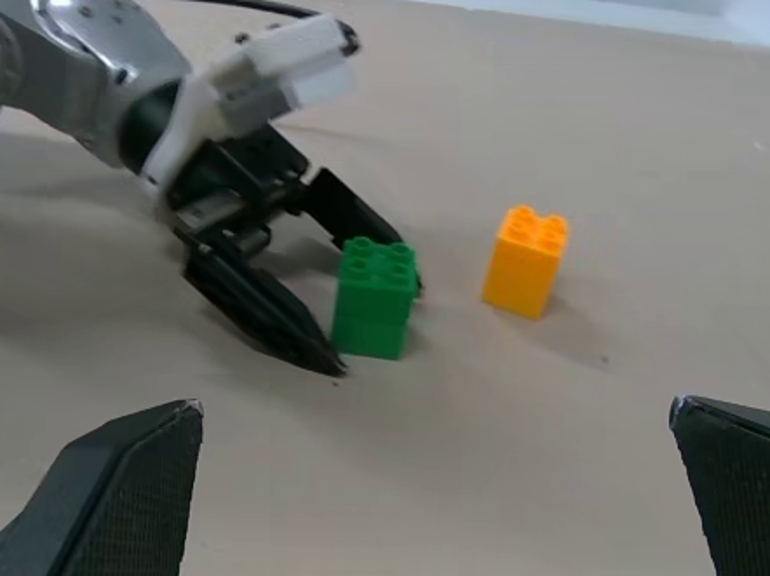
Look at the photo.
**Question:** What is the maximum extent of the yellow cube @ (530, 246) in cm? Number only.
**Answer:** 4.5

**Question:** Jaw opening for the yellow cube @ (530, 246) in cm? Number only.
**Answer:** 2.8

